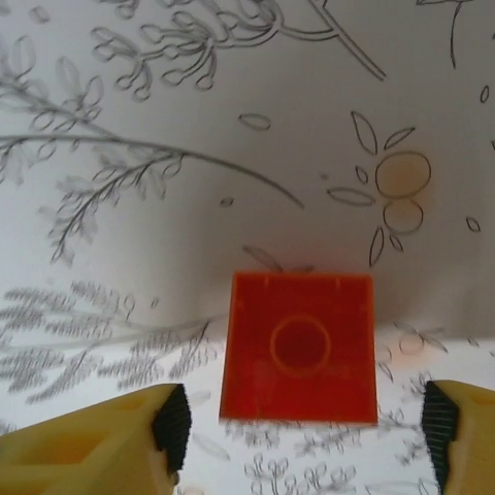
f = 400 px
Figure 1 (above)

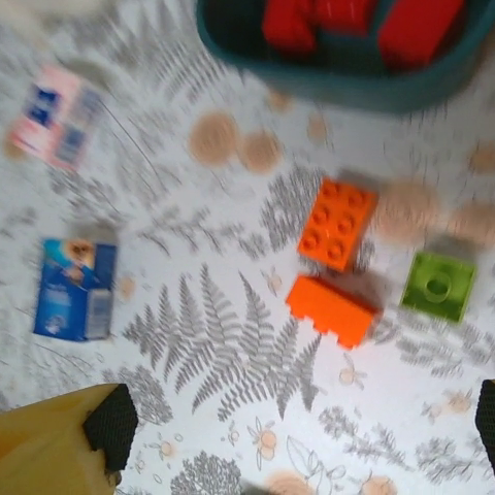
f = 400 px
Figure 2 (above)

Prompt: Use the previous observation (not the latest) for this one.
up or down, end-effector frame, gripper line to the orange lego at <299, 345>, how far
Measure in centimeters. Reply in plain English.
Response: Shift 1.6 cm up to line up.

